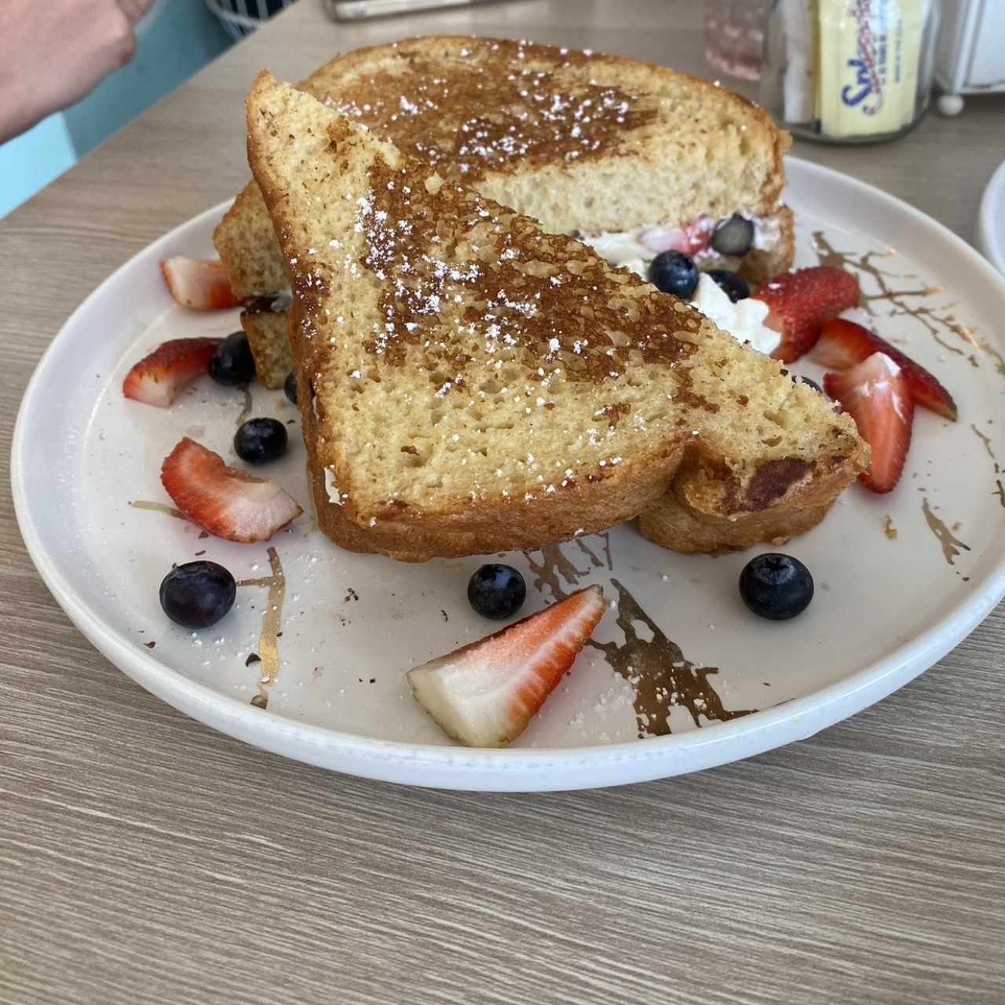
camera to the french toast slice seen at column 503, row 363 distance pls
292 mm
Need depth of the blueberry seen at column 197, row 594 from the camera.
274 mm
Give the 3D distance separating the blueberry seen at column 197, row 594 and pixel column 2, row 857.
56 mm
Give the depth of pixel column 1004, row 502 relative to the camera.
291 mm
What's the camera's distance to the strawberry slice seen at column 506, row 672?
256 mm
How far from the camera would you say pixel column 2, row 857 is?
252 mm
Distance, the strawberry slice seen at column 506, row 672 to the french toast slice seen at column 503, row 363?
67 mm
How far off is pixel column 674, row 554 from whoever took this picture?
292 mm
